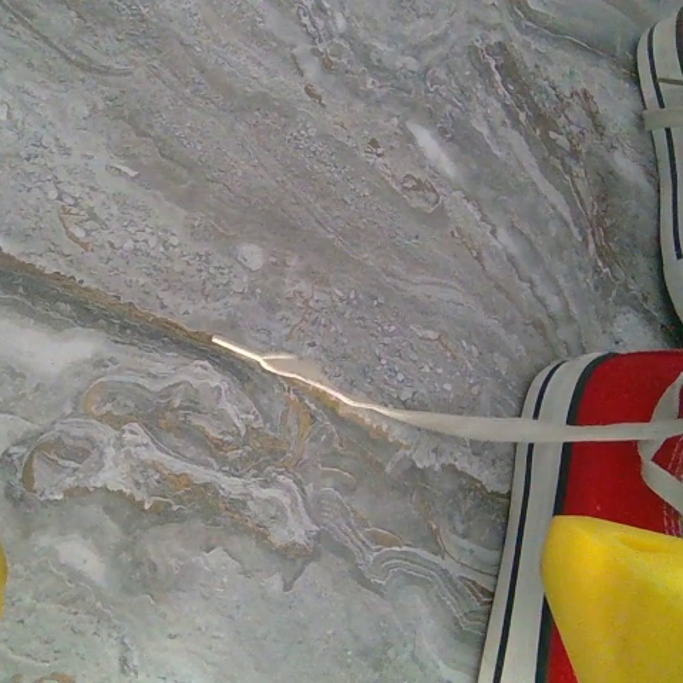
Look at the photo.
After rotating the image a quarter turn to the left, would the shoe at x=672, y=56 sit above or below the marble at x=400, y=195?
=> Above.
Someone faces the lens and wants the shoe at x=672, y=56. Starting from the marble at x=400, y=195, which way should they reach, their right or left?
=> Left.
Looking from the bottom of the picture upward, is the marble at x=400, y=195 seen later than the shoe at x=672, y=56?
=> No.
